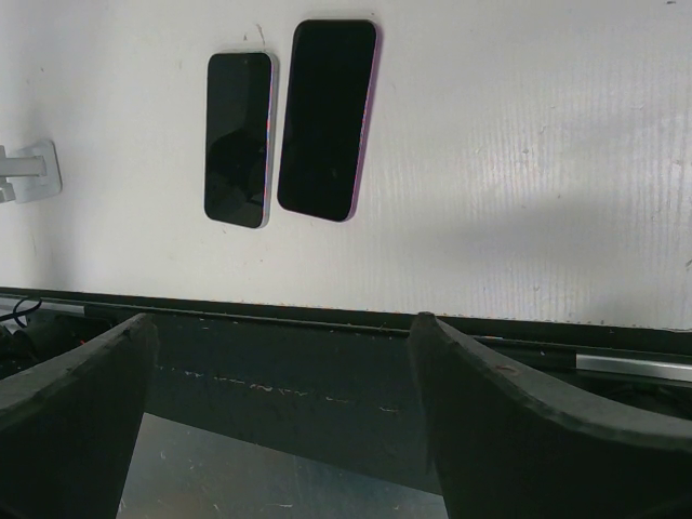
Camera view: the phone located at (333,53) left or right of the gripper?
Right for the phone located at (333,53).
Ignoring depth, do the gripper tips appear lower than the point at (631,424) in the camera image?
No.
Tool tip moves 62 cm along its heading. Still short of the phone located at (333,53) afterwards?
No.
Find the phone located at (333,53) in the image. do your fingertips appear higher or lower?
The fingertips are lower in the image.
